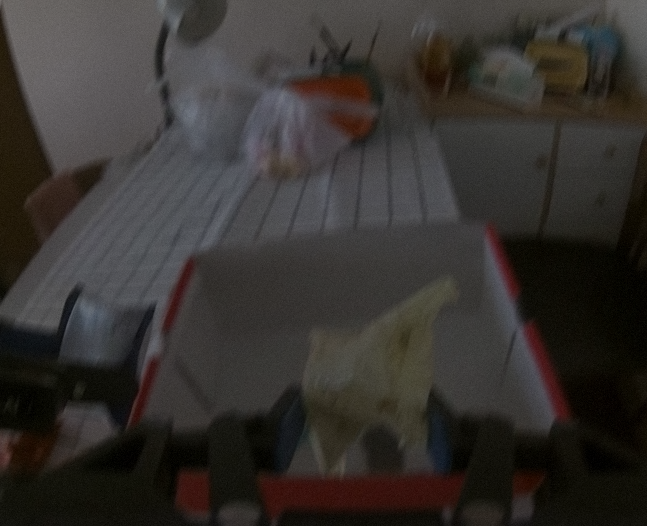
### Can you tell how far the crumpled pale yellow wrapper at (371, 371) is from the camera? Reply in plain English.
Its depth is about 12.4 centimeters.

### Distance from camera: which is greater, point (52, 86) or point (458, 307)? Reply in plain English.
Farther: point (52, 86)

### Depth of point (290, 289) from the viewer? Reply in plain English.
It's about 39.1 centimeters away.

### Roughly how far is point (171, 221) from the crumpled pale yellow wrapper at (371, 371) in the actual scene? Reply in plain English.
~60.4 centimeters

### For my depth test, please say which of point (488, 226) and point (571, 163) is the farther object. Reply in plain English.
point (571, 163)

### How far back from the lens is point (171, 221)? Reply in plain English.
I'd say 65.5 centimeters.

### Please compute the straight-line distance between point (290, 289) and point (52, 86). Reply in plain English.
Around 127.0 centimeters, point to point.

